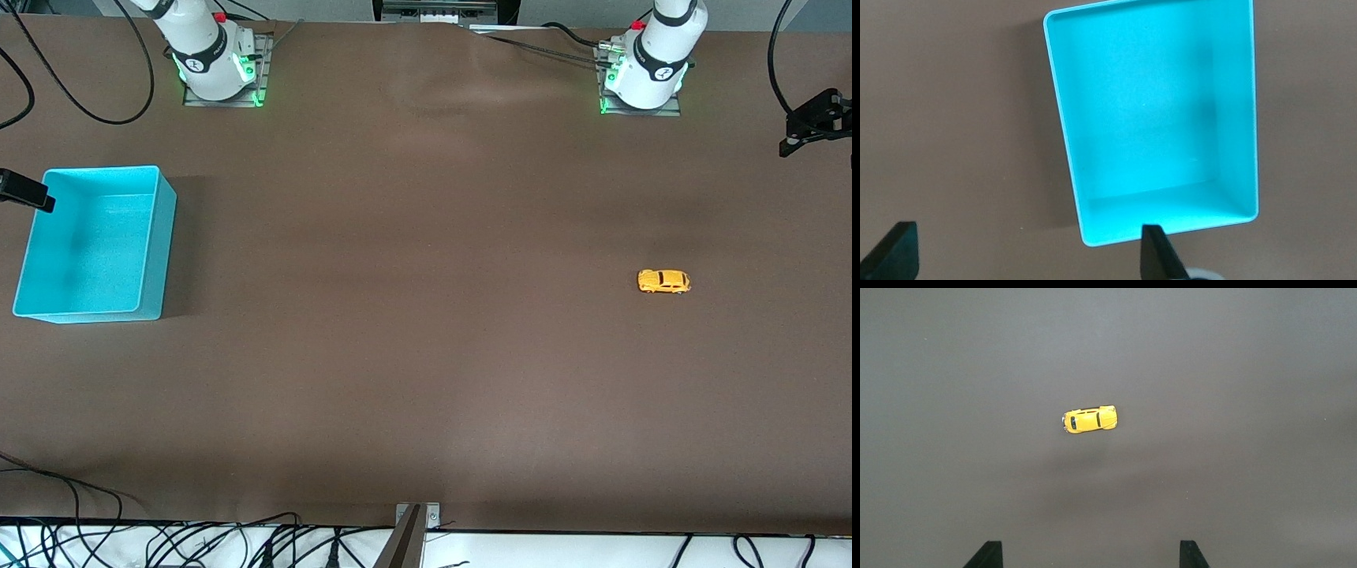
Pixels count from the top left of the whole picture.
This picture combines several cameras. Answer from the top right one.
Report fingertip-to-open cyan plastic bin near 1158,113 range. Measure in inches. Number only.
17.3

